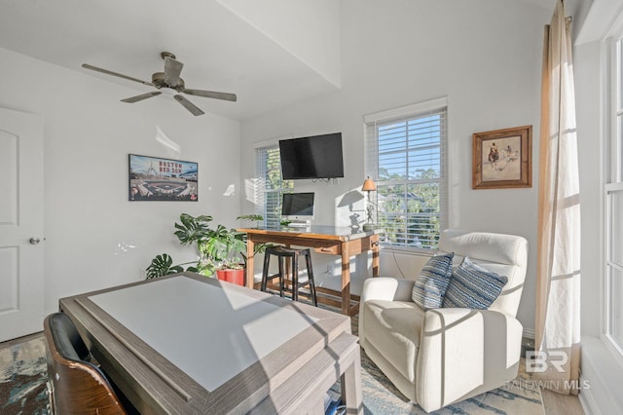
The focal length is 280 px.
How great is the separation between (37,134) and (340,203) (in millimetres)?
3207

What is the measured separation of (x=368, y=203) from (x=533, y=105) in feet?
5.75

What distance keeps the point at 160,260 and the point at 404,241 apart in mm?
2874

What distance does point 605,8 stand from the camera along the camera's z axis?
1512mm

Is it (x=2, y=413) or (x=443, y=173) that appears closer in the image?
(x=2, y=413)

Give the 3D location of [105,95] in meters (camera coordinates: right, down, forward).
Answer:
(-2.39, -1.30, 3.27)

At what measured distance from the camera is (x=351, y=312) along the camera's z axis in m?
2.92

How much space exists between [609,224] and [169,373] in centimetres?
243

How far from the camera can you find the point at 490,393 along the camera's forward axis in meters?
1.77

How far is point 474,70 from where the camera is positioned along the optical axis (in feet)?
8.61

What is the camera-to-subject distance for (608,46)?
172 centimetres

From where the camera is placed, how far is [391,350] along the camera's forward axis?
1737mm

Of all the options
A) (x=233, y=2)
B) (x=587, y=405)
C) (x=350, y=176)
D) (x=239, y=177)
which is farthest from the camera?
(x=239, y=177)

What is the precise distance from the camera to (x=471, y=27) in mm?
2648

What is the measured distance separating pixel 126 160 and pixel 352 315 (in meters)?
3.23

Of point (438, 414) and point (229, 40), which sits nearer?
point (438, 414)

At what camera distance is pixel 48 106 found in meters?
2.88

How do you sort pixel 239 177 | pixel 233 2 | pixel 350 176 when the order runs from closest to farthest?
pixel 233 2
pixel 350 176
pixel 239 177

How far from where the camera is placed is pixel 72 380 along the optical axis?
0.68 metres

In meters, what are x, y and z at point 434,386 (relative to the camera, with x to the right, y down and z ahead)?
(0.67, 0.97, 1.53)

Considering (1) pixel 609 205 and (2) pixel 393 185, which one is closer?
(1) pixel 609 205

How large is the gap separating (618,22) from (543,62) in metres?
0.48

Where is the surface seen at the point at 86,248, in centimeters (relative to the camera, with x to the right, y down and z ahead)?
(-249, 46, 310)
